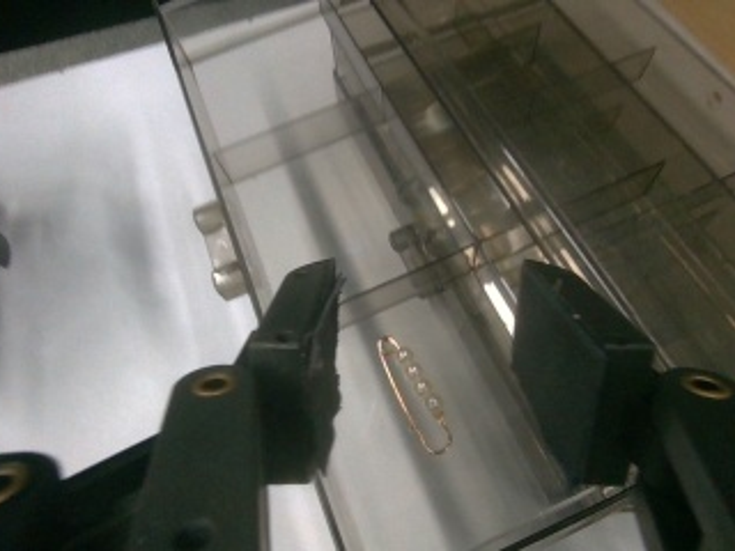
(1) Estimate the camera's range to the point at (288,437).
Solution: ~7.3 cm
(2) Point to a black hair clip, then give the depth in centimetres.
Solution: I don't see any black hair clip in this image.
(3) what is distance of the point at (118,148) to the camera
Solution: ~29.1 cm
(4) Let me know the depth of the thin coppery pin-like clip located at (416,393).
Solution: ~21.5 cm
